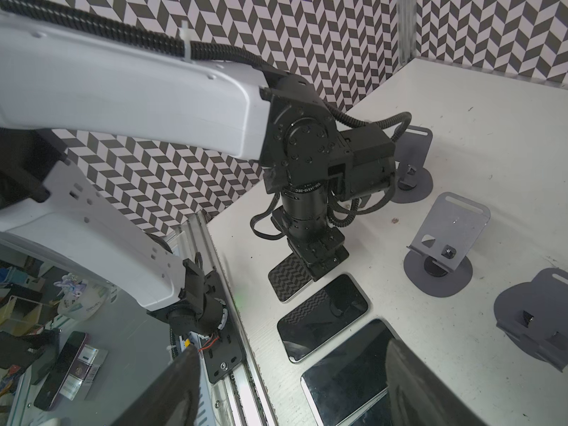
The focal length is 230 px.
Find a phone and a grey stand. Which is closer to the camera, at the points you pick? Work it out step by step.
Phone: pixel (335, 306), depth: about 37.7 cm
Grey stand: pixel (444, 234), depth: about 29.9 cm
Comparison: 29.9 < 37.7
Answer: grey stand
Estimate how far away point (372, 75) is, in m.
0.69
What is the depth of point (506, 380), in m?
0.27
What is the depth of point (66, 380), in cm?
50.3
